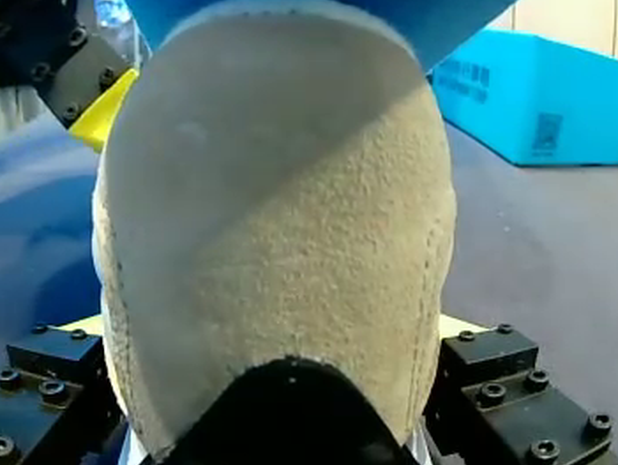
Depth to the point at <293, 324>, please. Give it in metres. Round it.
about 0.06 metres
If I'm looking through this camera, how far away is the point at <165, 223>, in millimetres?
about 54 millimetres
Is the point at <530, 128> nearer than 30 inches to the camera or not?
yes
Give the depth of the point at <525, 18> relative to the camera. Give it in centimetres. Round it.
about 191 centimetres
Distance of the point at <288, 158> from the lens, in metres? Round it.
about 0.05 metres
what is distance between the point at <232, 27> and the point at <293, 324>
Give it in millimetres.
about 48 millimetres
